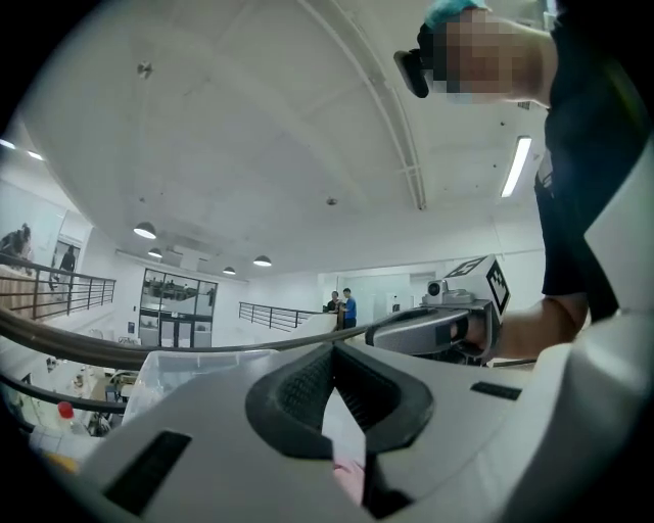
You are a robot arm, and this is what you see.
Prompt: I'd like the distance from the camera to the surface at (208, 299). Use m. Leave out the unit.
Response: 6.06

Prompt: I'd like the distance from the camera to the surface at (324, 220). Use m. Leave out the unit.
Response: 4.39

Prompt: I'd like the distance from the camera to the surface at (320, 319). Use m. Leave out the unit.
Response: 3.32

